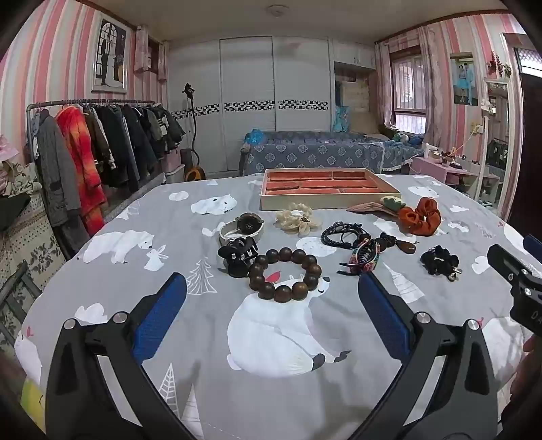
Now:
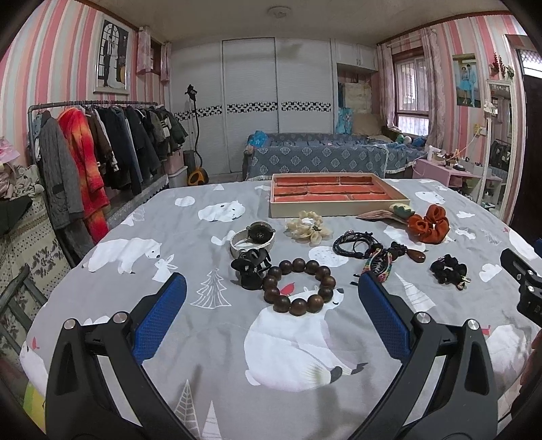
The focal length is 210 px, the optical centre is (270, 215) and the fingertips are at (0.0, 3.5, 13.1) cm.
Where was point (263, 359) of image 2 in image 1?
[245, 344]
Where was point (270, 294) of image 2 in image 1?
[255, 281]
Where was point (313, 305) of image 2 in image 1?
[297, 292]
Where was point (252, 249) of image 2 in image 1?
[239, 238]
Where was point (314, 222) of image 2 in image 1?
[303, 214]
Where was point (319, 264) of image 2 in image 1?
[305, 253]
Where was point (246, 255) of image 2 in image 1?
[233, 244]
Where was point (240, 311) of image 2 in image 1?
[226, 297]
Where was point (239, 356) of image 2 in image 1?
[222, 341]
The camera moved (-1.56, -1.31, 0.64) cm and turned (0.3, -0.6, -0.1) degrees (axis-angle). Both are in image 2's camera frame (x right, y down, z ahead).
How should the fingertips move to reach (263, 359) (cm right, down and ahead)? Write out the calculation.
Match in image 1: (245, 344)
Lens distortion: too large to triangulate
Depth by eye ≈ 16.7 cm
Right of the camera ≈ -0.7 cm
Down from the camera ≈ 13.8 cm
Offset = (right, down, depth) − fingertips = (-0.7, 13.8, 16.7) − (0.0, 3.5, 13.1) = (-0.7, 10.3, 3.6) cm
Between the fingers? no
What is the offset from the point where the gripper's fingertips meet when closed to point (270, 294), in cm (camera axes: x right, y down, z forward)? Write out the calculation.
Match in image 1: (255, 281)
Lens distortion: small
Without the rotation = (255, 281) rotated by (-0.3, 0.6, 0.1) degrees = (257, 282)
Parallax in x = 257 − 270 = -13 px
Pixels from centre = 257 − 270 = -13 px
Depth = (focal length × move right − pixels from centre × move ahead) ÷ parallax = (210 × (-1.56) − (-13) × 0.64) ÷ (-13) = (-327.6 − (-8.32)) ÷ (-13) = -319.28 ÷ (-13) = 24.6 cm
Right of the camera ≈ 0.0 cm
Down from the camera ≈ 9.8 cm
Offset = (right, down, depth) − fingertips = (0.0, 9.8, 24.6) − (0.0, 3.5, 13.1) = (0.0, 6.3, 11.5) cm
Between the fingers? no
